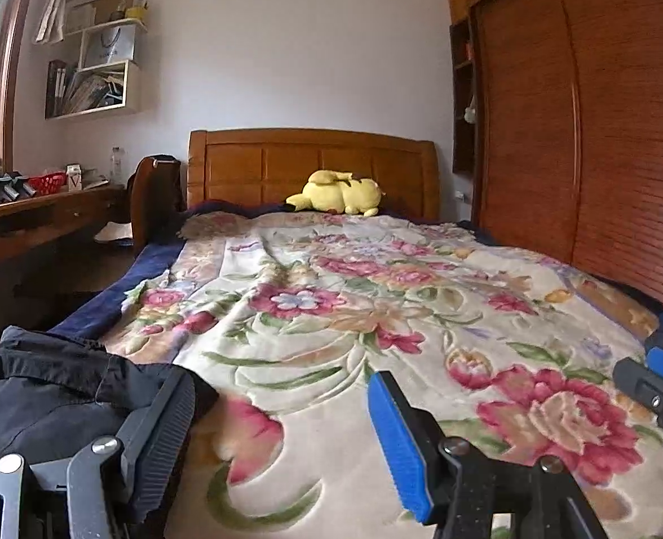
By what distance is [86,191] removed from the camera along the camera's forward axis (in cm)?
132.2

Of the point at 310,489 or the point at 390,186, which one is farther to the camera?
the point at 390,186

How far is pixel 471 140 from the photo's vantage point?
6.499 feet

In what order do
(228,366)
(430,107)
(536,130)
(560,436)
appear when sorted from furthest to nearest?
(430,107) → (536,130) → (228,366) → (560,436)

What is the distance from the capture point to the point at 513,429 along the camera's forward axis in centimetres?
35.4

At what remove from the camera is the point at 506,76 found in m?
1.39

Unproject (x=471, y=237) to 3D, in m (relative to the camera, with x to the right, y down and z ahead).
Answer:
(0.691, -0.162, 1.612)

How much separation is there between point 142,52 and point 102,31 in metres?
0.30

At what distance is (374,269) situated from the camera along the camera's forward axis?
3.327 feet

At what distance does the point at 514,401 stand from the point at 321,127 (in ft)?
6.00

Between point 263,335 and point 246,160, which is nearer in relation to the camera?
point 263,335

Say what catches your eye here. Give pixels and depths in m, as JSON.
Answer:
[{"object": "black garment", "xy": [53, 410], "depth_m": 0.208}, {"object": "floral blanket", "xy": [401, 297], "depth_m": 0.799}, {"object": "bed", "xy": [346, 309], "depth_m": 0.705}]

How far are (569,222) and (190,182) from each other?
180.1 centimetres

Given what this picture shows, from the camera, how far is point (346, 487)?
27.8cm

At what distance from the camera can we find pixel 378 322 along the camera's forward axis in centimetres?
65.3

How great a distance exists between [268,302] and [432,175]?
165.1 cm

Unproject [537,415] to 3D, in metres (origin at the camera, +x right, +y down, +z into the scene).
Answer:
(0.287, 0.186, 0.381)

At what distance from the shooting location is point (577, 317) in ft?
2.28
